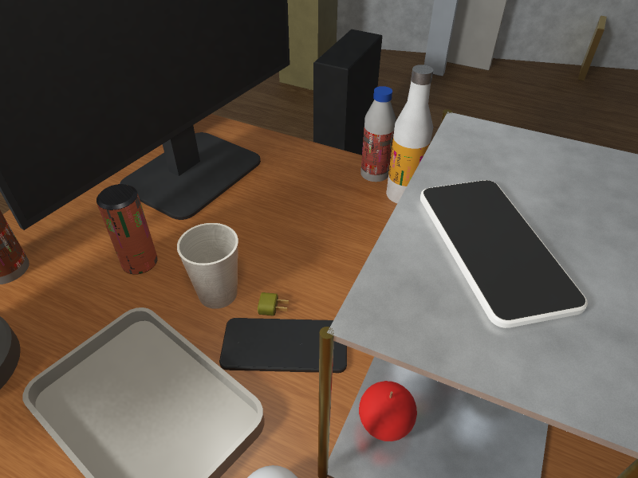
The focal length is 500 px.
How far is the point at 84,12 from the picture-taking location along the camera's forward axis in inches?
24.71

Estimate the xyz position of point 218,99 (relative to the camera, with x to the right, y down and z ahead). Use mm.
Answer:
(-180, -249, 898)

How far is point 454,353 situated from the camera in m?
0.349

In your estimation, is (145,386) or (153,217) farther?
(153,217)

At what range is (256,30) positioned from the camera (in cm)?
91.2

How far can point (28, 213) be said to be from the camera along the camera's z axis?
2.201ft

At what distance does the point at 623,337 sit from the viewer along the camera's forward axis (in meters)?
0.360

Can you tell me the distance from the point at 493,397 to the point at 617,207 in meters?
0.251

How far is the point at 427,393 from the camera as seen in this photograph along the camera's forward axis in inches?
23.77

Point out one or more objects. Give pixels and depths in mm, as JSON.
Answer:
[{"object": "can", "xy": [127, 228], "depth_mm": 681}, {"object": "bottle", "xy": [378, 136], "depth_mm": 847}, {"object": "cup", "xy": [212, 276], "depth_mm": 642}, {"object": "phone", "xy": [501, 255], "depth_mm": 407}]

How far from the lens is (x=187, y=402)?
1.958ft

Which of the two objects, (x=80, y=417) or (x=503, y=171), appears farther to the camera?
(x=80, y=417)

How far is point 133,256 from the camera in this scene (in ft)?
2.349

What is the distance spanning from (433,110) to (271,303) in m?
2.220

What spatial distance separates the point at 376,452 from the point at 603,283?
300 mm

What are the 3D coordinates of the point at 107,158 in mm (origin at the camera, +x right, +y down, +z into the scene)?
(-313, -120, 744)

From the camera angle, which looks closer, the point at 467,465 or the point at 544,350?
the point at 544,350

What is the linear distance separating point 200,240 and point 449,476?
1.377ft
